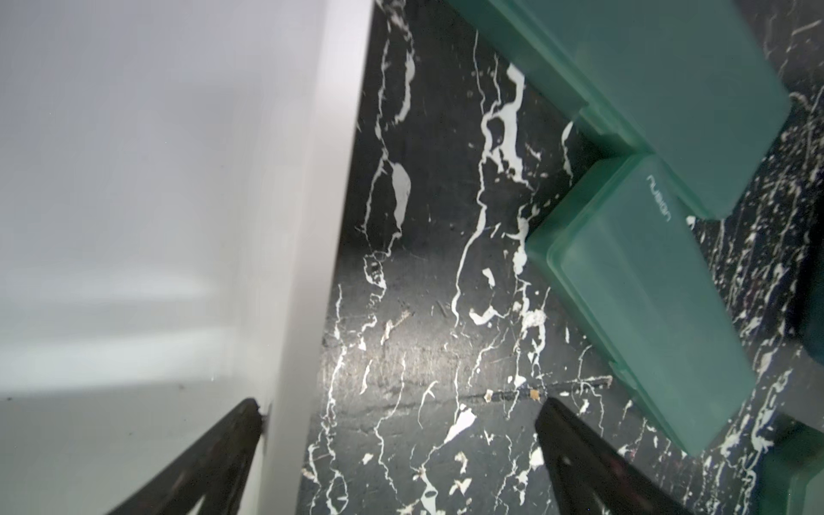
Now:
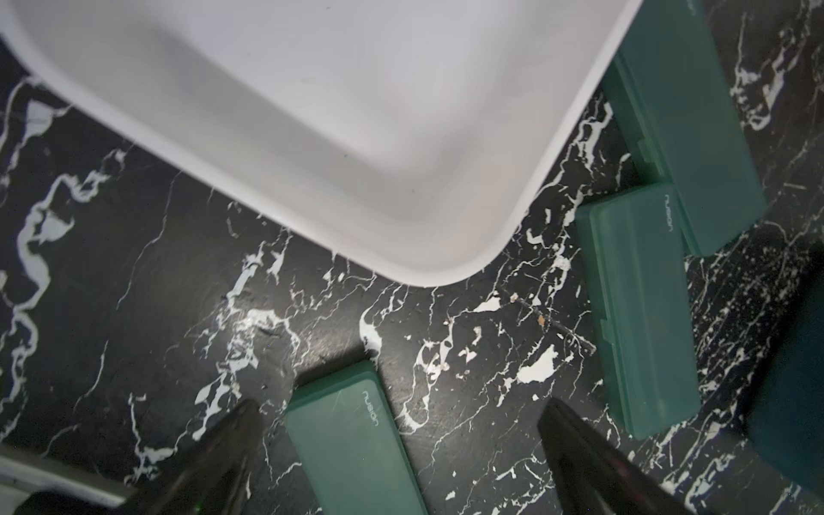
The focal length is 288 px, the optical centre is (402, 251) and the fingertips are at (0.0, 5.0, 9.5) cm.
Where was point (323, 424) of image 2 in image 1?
out of view
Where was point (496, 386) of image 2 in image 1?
[510, 489]
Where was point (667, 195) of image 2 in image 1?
[650, 176]
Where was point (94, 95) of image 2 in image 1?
out of view
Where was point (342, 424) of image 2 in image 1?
out of view
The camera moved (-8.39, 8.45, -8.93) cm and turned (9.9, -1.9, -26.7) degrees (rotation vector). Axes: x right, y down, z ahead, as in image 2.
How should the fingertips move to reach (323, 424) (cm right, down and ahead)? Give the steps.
Same point in image 1: out of view, so can't triangulate
Depth ≈ 20.2 cm
Right of the camera ≈ -5.5 cm
Down from the camera ≈ 11.4 cm
Offset = (right, down, depth) − fingertips = (-5.5, 11.4, 20.2) − (0.0, 5.0, 9.5) = (-5.5, 6.4, 10.7) cm
Is that point where the fingertips would close? no
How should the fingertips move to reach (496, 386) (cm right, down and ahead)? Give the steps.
Same point in image 1: (510, 489)
Lens distortion: small
With the camera's turn undone = (510, 489) rotated by (-9.9, 1.9, 26.7) degrees = (387, 622)
Shift in y = 622 − 386 = 236 px
Pixels from centre = 622 − 251 = 371 px
Depth = (focal length × move down − pixels from centre × move ahead) / shift = (288 × 8.45 − 371 × (-8.93)) / 236 = (2433.6 − (-3313.03)) / 236 = 5746.63 / 236 = 24.4 cm
Right of the camera ≈ 8.0 cm
Down from the camera ≈ 10.7 cm
Offset = (right, down, depth) − fingertips = (8.0, 10.7, 24.4) − (0.0, 5.0, 9.5) = (8.0, 5.7, 14.9) cm
Is that point where the fingertips would close? no
